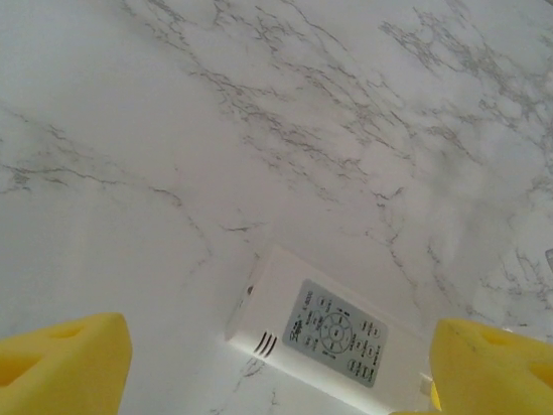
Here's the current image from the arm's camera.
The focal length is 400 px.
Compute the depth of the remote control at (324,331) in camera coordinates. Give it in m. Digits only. 0.203
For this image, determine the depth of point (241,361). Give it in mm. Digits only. 198
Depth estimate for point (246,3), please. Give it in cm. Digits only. 26.1
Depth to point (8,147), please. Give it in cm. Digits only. 17.6
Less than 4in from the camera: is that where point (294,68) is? no
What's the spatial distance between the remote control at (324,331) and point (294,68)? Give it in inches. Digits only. 6.7
